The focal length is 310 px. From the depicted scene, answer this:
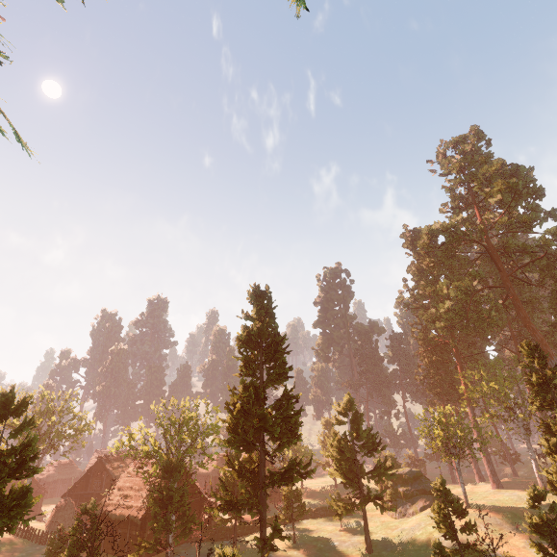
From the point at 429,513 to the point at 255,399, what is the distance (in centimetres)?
2636

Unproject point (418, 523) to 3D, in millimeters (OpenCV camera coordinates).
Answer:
(14901, 26151, 34100)

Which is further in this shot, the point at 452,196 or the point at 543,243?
the point at 452,196

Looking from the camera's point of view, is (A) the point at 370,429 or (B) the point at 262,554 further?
(A) the point at 370,429

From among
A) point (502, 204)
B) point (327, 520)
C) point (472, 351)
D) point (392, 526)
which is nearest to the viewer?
point (392, 526)

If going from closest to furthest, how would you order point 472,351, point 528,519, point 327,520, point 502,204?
point 528,519 → point 327,520 → point 502,204 → point 472,351

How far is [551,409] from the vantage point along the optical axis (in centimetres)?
2758

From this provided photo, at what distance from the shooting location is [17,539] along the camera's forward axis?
35483 mm

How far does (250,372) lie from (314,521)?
2777cm

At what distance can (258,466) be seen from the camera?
25.1 m

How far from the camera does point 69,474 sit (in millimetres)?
66395

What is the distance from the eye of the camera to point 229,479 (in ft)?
111

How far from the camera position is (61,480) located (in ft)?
214

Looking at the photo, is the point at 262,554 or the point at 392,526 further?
the point at 392,526

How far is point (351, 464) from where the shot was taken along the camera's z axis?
3278 centimetres

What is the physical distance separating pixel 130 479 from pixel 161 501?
1521 cm

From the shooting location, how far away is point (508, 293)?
43.1 metres

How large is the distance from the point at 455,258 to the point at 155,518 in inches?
2020

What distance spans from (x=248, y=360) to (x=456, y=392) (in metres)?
44.2

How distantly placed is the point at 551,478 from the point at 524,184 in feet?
128

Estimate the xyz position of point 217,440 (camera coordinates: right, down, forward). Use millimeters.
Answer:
(-4732, 12437, 23945)

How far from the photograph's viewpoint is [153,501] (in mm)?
27065

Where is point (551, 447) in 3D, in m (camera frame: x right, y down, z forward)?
(21.02, 13.04, 24.82)
